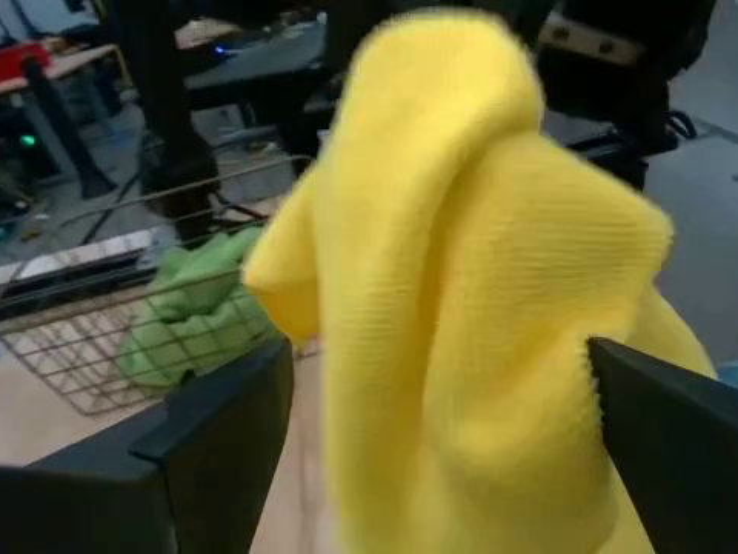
estimated depth of the spot at (678, 186) (cm) ... 220.5
which farther the spot at (43, 154) vs the spot at (454, 423) ... spot at (43, 154)
the spot at (509, 202) camera depth (cm) ... 10.1
the spot at (188, 151) z distance from camera (cm) ... 57.0
the spot at (259, 431) depth from viewpoint (cm) ... 8.7
